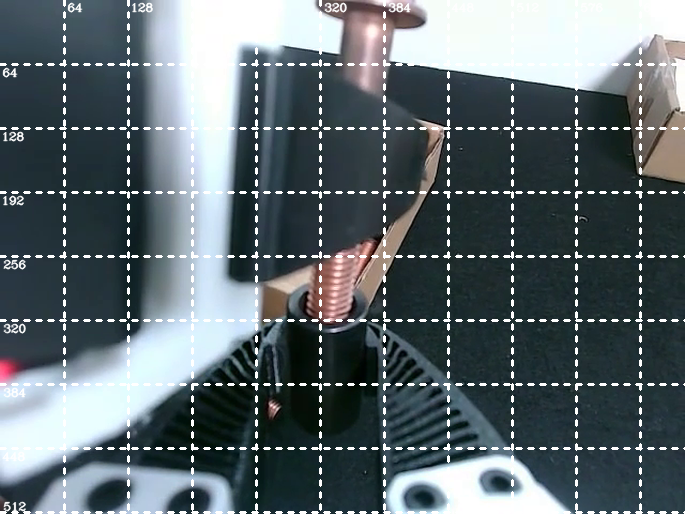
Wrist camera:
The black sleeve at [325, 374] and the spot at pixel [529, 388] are 0.157 meters apart.
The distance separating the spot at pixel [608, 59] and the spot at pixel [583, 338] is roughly 0.269 meters.
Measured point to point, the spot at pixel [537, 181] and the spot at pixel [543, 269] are 0.083 meters apart.
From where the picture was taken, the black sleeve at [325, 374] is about 0.114 meters away.
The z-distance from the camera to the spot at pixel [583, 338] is 0.256 meters.
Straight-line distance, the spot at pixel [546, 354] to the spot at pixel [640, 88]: 0.258 meters.
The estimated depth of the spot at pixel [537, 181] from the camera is 0.342 meters.
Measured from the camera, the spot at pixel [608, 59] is 0.402 meters away.
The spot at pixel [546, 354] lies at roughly 0.249 meters from the camera.
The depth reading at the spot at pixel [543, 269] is 0.288 meters.
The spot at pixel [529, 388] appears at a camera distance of 0.237 meters.
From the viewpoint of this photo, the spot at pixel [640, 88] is 0.380 meters away.
